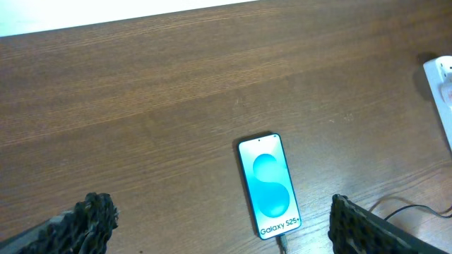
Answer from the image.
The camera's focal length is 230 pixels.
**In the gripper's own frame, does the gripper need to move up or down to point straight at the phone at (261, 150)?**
Move down.

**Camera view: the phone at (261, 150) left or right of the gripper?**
My answer: right.

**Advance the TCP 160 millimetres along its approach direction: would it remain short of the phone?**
yes

